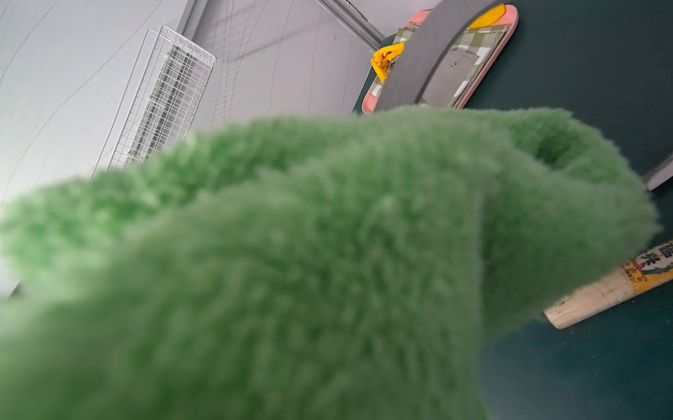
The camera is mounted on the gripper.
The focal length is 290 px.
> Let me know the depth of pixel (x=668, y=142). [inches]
about 9.7 in
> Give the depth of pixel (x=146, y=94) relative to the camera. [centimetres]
about 58.1 cm
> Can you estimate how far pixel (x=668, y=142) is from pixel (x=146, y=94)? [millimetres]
about 760 mm
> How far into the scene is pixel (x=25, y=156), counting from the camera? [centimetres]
about 53.5 cm
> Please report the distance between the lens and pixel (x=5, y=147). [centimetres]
about 52.4 cm
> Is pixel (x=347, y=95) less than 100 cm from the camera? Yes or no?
yes
